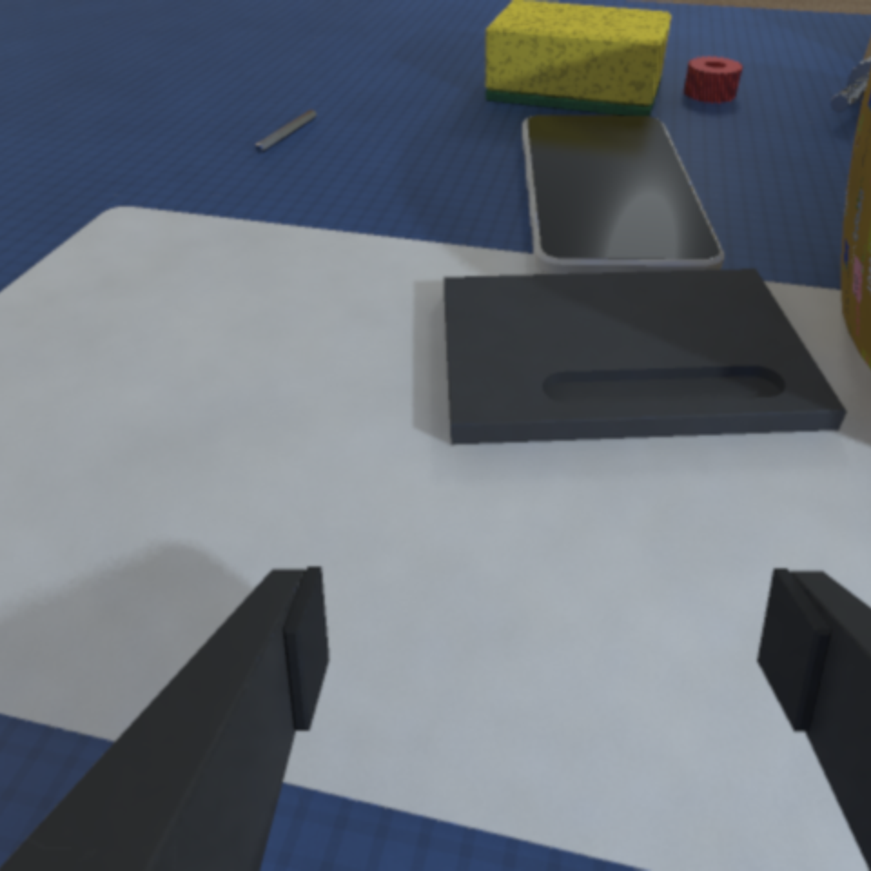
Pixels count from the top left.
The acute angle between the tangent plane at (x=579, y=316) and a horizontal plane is 0 degrees.
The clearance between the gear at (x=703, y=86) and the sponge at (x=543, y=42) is 1.5 cm.
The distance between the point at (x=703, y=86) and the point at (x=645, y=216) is 17.6 cm.
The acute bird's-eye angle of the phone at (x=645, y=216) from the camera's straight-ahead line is 5 degrees.
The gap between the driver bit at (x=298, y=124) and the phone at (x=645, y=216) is 11.7 cm.
